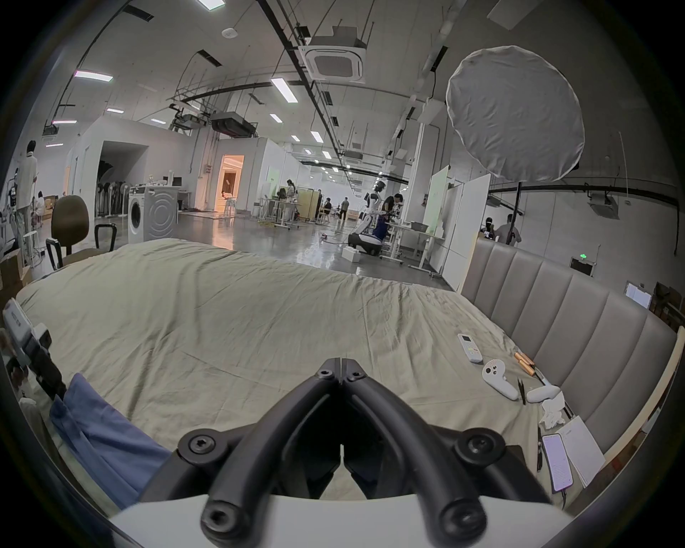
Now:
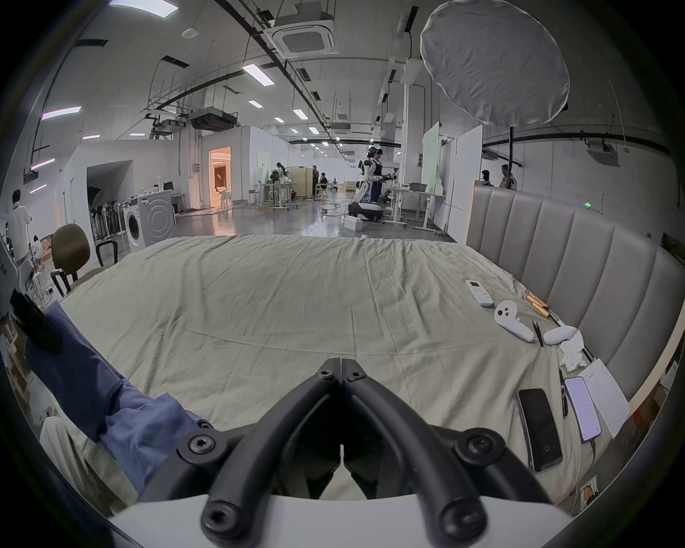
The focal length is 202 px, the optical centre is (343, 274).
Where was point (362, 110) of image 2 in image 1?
[376, 142]
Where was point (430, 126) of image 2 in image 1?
[439, 168]
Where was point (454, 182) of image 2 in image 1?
[455, 226]
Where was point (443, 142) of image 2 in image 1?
[450, 186]
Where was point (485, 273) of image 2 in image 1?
[477, 327]
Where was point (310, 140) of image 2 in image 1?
[321, 163]
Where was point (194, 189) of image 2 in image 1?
[201, 190]
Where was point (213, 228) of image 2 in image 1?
[212, 233]
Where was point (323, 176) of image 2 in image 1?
[328, 201]
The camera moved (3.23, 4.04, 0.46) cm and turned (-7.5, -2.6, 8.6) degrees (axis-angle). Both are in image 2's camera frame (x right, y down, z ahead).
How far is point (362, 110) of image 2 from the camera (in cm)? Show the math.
In image 1: (376, 142)
Lens distortion: too large to triangulate
Depth by eye ≈ 593.2 cm
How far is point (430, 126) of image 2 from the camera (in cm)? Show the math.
In image 1: (439, 168)
Lens distortion: too large to triangulate
Depth by eye ≈ 450.0 cm
